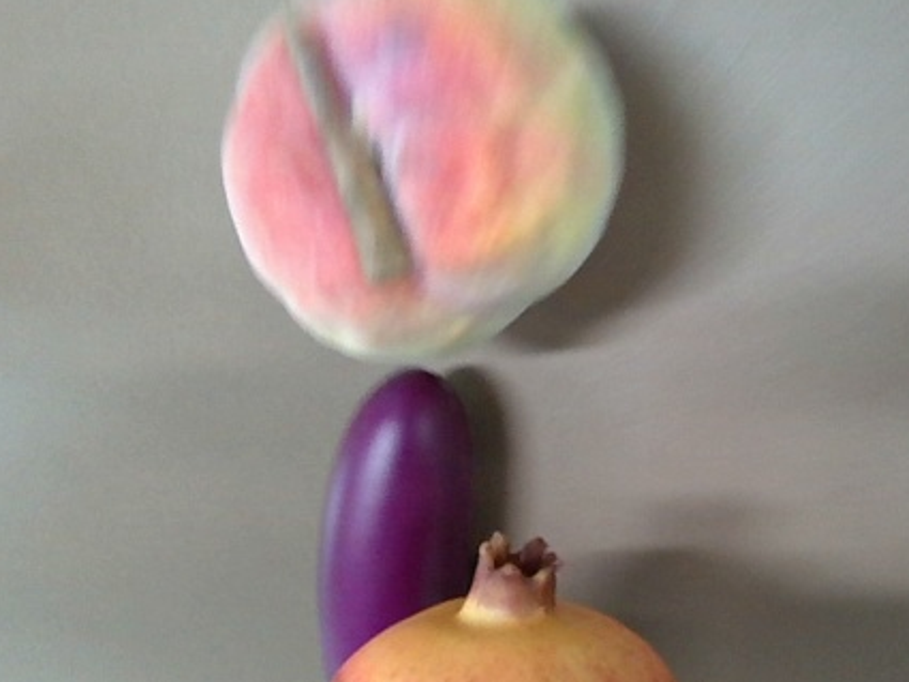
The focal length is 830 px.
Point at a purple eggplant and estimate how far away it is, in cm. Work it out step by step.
Pixel: (396, 552)
Edge pixels: (324, 523), (471, 523)
Size in pixels = 471 − 324 = 147 px
Physical size ≈ 3.7 cm
Depth = focal length × physical size / size in pixels = 830 × 3.7 / 147 = 20.9 cm
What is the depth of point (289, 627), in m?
0.277
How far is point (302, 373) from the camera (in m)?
0.247
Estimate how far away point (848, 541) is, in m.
0.195
